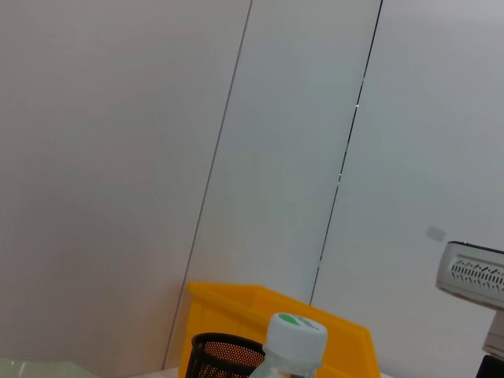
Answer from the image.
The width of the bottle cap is 30 mm.
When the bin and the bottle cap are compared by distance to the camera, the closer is the bottle cap.
